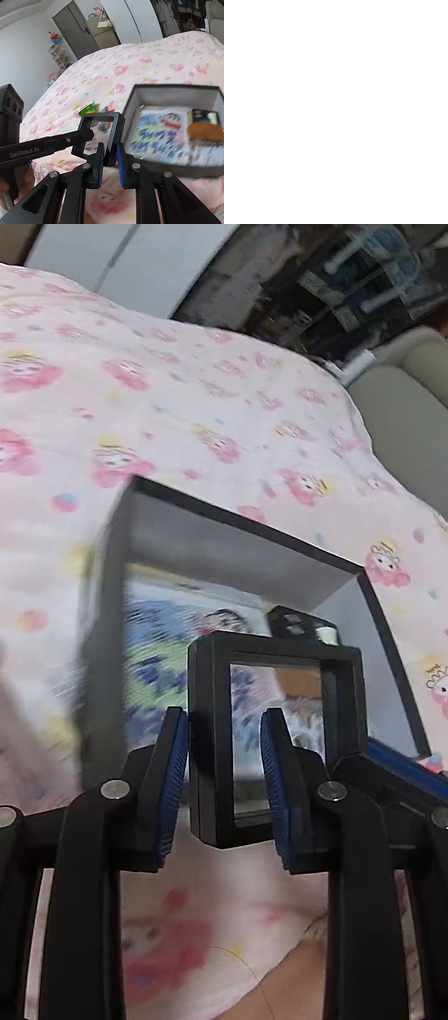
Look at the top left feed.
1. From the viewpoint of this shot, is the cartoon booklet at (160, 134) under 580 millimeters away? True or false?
True.
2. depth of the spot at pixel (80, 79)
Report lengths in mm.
788 millimeters.
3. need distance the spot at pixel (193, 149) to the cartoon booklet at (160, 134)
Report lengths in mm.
104 millimeters.
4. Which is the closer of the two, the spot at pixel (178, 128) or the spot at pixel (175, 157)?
The spot at pixel (175, 157).
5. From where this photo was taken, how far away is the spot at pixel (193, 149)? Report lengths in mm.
183 millimeters.
